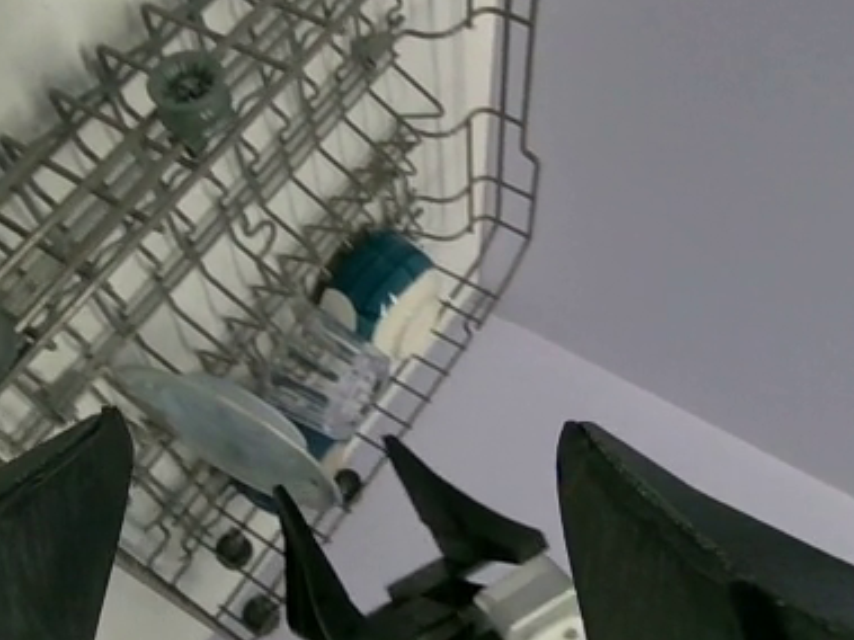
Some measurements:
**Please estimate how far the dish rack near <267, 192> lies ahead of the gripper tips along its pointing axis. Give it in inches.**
About 13 in, forward only.

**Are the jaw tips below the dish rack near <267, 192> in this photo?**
Yes.

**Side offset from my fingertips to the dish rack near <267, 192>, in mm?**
Just about 66 mm to the left.

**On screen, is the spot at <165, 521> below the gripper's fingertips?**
Yes.

